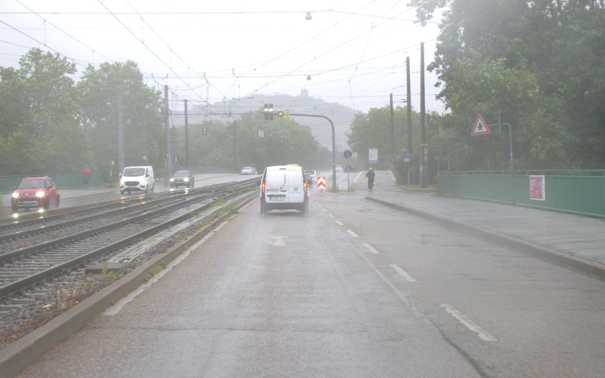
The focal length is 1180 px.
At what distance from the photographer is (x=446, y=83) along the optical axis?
65.1 metres

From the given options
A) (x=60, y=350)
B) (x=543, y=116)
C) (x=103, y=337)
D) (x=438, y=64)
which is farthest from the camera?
(x=438, y=64)

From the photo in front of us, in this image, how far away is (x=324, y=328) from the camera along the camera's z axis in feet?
38.0

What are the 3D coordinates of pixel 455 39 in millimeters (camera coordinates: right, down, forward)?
(9534, -9283, 73706)

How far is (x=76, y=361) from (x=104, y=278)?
275 inches

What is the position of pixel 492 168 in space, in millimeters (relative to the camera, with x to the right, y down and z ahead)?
(7989, -839, 49768)

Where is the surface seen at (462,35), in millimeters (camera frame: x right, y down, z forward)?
(9671, -9261, 71552)

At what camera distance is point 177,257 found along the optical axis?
19.9 meters

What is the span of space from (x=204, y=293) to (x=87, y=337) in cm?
381

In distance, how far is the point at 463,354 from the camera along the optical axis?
397 inches

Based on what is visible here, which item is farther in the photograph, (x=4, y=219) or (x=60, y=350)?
(x=4, y=219)

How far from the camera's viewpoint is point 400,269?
18761mm

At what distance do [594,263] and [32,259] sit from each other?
32.3 ft

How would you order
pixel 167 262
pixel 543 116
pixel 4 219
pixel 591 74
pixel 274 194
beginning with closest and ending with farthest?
pixel 167 262 < pixel 4 219 < pixel 274 194 < pixel 543 116 < pixel 591 74

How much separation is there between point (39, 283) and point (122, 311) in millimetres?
3589

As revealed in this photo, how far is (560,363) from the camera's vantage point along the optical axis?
9.70 m

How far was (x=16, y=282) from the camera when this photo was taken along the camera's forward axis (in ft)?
55.4

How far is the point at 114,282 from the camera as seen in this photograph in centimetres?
1553

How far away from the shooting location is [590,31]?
60.9 meters

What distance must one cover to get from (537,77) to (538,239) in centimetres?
3136

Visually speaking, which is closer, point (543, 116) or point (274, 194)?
point (274, 194)

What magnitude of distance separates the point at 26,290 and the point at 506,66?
141 ft

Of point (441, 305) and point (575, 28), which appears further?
point (575, 28)
